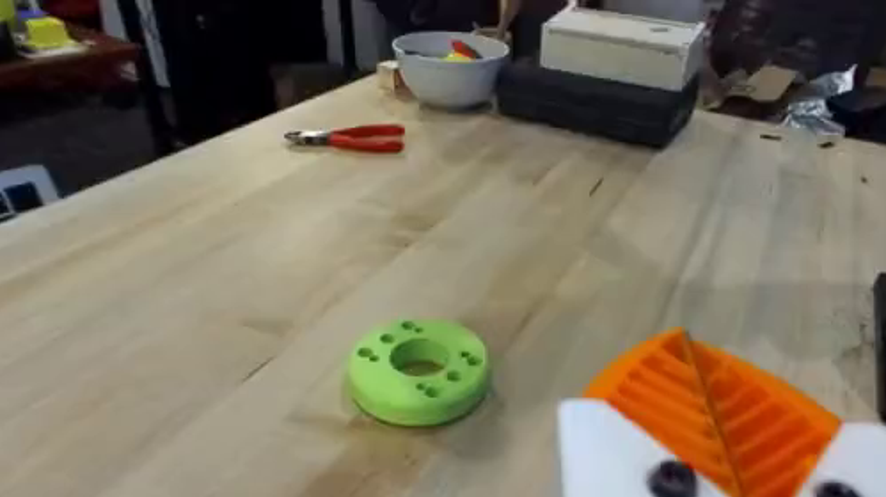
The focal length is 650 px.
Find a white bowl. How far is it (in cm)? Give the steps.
Location: (448, 66)
Opposite edges: (399, 67), (498, 72)
Size in the image = sqrt((498 - 399)^2 + (72 - 67)^2) = 99 px
True size ≈ 12.6 cm
Depth = focal length * true size / size in the image = 650 * 12.6 / 99 = 82.7 cm
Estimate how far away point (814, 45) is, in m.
1.570
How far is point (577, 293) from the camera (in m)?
0.519
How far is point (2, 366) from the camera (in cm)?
40.7
